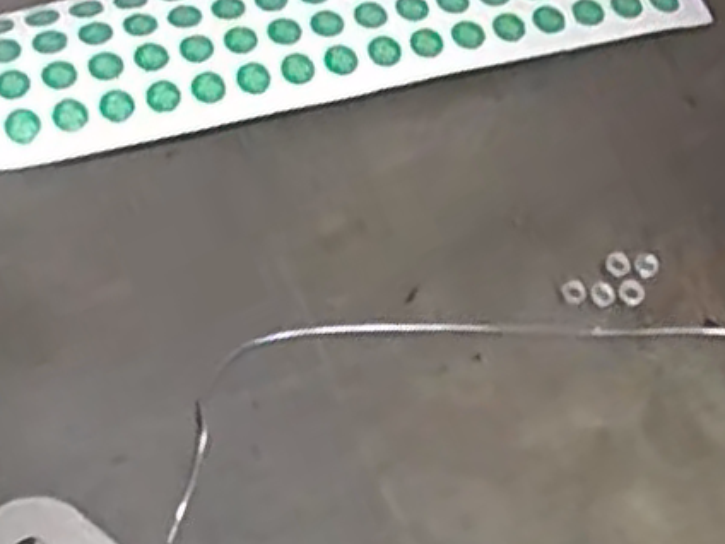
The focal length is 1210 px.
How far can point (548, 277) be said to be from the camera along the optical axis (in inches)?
13.07

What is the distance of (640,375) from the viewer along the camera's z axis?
1.057 feet

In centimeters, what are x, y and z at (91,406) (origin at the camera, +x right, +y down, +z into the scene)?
(-6.8, 3.4, 30.2)

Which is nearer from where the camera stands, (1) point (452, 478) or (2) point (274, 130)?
(1) point (452, 478)

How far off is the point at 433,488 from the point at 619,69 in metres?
0.143

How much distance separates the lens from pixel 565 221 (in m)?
0.341

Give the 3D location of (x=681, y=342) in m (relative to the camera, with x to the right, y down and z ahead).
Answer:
(0.085, 0.019, 0.328)

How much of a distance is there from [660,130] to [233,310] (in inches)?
5.37

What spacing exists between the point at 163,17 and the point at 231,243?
7.2 centimetres

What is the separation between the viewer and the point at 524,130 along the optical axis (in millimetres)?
351

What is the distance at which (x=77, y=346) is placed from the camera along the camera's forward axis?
31.1 centimetres

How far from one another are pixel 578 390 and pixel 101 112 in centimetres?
14.9

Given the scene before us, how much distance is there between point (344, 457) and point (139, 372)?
57 millimetres

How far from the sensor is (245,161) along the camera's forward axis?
0.337 metres

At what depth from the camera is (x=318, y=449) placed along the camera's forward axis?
302 mm

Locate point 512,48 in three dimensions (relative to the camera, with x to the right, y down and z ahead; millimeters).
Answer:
(44, -65, 359)

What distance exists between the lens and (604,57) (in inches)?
14.33

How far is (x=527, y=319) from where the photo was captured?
32.7 cm

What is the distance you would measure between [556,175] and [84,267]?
13.4 centimetres
